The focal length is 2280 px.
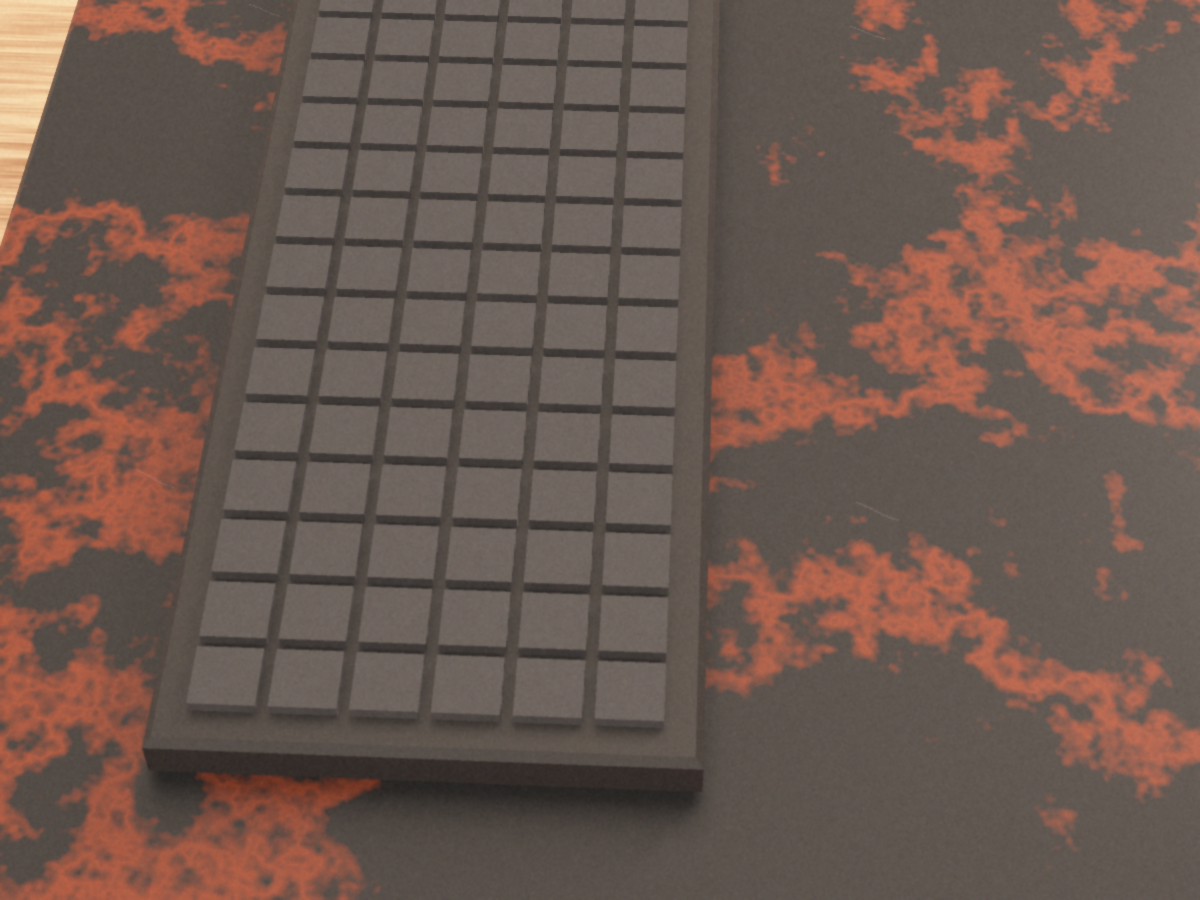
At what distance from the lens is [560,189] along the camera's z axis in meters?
0.637

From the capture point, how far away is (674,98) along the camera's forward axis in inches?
26.00

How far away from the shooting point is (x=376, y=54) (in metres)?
0.673

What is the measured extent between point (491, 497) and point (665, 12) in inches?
7.51

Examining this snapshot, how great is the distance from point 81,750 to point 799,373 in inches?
8.38

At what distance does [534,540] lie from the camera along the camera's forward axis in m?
0.559

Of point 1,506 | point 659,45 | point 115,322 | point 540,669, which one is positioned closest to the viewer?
point 540,669

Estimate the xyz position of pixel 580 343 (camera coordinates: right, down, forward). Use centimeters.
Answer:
(-0.5, -2.8, 60.0)

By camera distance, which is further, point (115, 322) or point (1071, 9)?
point (1071, 9)

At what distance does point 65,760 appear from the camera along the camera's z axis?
54.0cm

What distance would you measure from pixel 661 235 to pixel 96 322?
15.7 cm

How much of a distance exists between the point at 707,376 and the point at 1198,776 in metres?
0.160

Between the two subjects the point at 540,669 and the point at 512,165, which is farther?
the point at 512,165

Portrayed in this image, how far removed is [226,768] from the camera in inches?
20.98

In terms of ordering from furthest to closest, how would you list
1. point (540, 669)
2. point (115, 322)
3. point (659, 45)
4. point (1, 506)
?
point (659, 45) → point (115, 322) → point (1, 506) → point (540, 669)

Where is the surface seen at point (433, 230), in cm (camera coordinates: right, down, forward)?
(-4.6, -6.0, 62.7)

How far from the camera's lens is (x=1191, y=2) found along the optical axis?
0.713m

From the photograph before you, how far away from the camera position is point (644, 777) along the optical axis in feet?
1.730

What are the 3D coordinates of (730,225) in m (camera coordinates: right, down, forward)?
(0.037, -0.064, 0.652)

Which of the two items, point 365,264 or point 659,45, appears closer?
point 365,264

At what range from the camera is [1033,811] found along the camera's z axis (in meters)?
0.530

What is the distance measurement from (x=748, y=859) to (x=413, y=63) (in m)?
0.270

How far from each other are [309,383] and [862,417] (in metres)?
0.146
